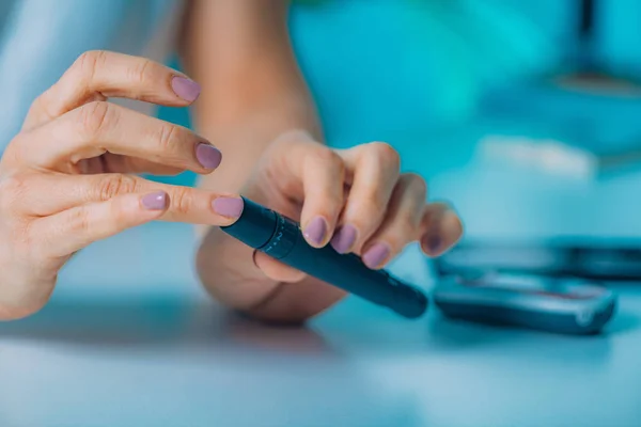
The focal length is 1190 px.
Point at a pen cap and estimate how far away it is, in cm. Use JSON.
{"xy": [253, 225], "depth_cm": 52.2}
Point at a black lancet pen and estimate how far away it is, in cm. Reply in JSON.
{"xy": [324, 259], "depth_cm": 54.8}
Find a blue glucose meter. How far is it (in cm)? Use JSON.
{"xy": [527, 301], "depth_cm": 60.9}
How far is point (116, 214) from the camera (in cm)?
51.2
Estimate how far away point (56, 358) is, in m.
0.562
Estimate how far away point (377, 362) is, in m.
0.568
